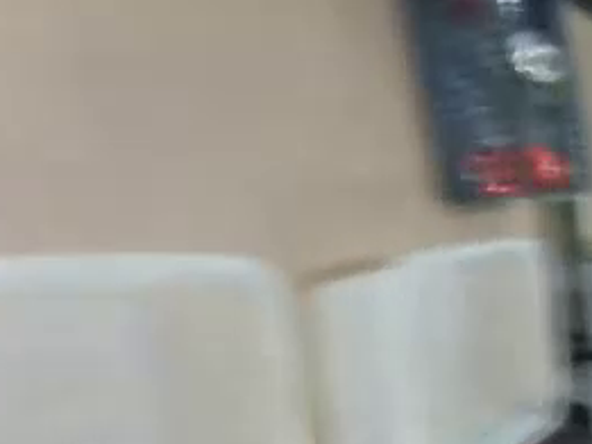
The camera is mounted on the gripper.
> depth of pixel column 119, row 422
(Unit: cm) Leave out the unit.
56.1
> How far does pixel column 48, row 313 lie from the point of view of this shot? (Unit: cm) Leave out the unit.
52.8
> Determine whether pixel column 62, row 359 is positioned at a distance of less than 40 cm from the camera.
Nope
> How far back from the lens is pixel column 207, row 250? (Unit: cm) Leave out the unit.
64.9
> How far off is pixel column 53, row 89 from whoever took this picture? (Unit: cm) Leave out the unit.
55.4
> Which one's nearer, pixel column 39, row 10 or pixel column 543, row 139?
pixel column 39, row 10
